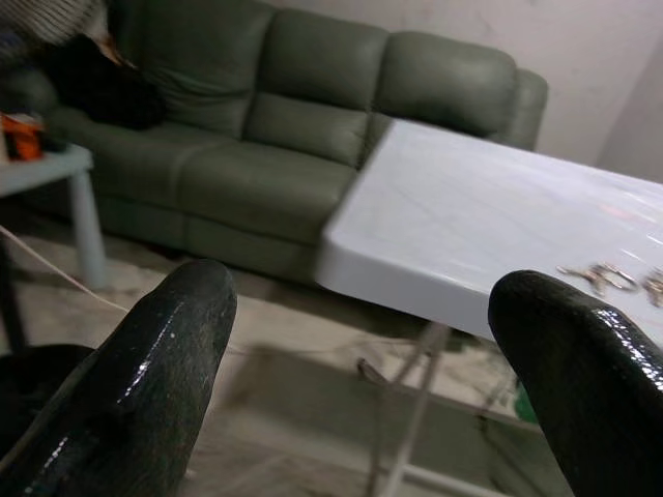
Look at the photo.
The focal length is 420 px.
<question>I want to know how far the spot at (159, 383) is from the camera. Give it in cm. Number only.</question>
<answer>6.2</answer>
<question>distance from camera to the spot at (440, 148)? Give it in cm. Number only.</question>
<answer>82.2</answer>
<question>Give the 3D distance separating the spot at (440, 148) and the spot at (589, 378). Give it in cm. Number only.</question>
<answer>80.0</answer>
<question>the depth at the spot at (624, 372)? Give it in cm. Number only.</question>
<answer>6.3</answer>
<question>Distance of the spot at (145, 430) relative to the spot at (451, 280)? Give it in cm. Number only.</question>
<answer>31.5</answer>
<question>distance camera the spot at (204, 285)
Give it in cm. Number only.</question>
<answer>8.5</answer>
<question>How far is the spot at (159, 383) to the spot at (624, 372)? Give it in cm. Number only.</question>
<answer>6.9</answer>
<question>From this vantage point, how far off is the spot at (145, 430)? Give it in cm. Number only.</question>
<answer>6.0</answer>
